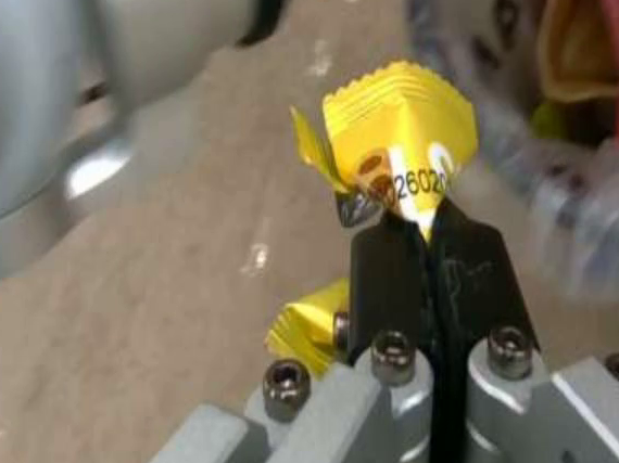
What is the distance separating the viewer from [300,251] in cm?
69.0

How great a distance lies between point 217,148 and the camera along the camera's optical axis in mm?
850

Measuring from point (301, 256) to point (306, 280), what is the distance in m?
0.026

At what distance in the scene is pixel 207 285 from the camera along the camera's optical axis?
2.511 ft

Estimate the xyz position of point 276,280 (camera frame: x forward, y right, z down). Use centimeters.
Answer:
(70.2, -4.0, 4.8)

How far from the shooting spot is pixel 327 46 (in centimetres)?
76.0

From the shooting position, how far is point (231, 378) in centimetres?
70.7

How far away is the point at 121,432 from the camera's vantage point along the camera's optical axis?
0.745 meters

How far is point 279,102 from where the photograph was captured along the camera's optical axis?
2.581ft

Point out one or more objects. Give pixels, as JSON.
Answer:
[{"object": "brown paper bag", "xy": [584, 43]}, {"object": "tiny yellow wrapper", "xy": [402, 141]}]

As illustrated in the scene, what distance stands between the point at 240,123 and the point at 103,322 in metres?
0.310

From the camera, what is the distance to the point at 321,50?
2.502 feet

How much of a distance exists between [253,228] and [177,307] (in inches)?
5.60

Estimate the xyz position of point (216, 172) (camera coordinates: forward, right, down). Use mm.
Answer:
(829, -138, -67)
